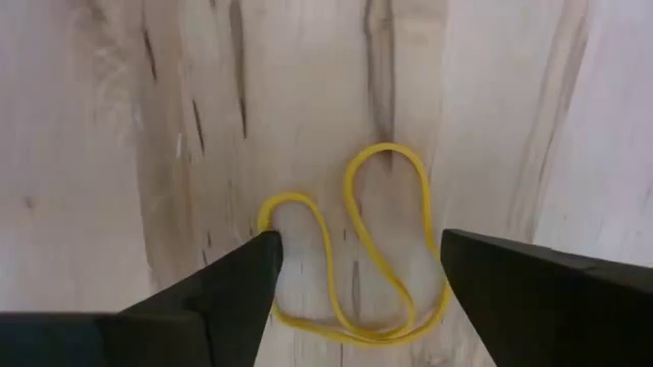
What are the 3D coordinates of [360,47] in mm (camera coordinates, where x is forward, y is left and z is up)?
(80, -8, 34)

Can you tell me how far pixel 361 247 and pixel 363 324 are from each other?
29mm

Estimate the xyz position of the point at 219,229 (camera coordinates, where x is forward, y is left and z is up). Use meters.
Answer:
(0.090, 0.029, -0.012)

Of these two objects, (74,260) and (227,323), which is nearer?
(227,323)

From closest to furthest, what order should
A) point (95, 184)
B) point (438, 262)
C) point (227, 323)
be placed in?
point (227, 323)
point (95, 184)
point (438, 262)

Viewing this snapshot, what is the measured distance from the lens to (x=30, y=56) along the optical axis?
0.071m

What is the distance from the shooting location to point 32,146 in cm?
7.6

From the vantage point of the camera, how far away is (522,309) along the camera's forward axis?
6.8 centimetres

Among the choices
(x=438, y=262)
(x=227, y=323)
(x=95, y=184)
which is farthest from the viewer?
(x=438, y=262)

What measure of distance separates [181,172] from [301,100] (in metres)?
0.035

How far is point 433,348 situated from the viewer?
11.6 cm

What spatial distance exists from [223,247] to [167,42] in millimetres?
53

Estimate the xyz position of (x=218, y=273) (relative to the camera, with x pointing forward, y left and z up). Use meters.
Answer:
(0.066, 0.022, -0.018)

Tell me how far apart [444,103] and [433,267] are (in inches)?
2.00

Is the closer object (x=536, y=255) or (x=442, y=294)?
(x=536, y=255)

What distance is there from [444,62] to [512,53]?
1.9 cm

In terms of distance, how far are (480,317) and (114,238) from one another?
9.6cm

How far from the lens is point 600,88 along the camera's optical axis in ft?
0.305

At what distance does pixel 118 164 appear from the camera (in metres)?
0.081

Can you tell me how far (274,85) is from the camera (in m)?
0.080

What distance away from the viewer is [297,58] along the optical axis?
7.9cm

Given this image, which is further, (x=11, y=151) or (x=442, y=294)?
(x=442, y=294)

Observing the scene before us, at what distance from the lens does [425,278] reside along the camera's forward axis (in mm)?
106
